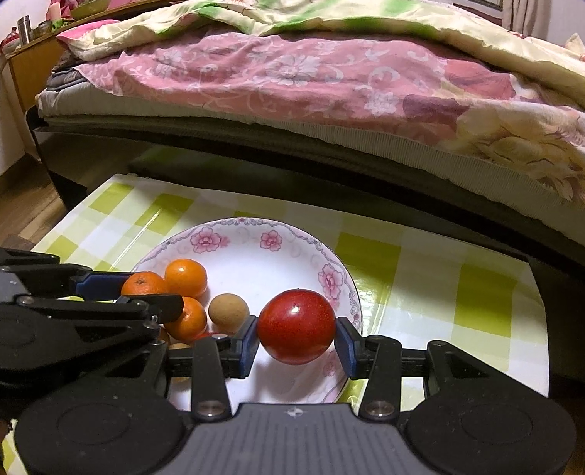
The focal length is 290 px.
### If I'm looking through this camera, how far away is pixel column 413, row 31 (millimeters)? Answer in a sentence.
It's roughly 176 mm from the lens.

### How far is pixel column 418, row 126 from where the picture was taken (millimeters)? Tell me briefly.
Approximately 163 mm.

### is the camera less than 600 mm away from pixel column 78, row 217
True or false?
true

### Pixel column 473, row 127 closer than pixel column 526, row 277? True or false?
true

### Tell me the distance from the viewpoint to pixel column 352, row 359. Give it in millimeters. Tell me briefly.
Close to 94 mm.

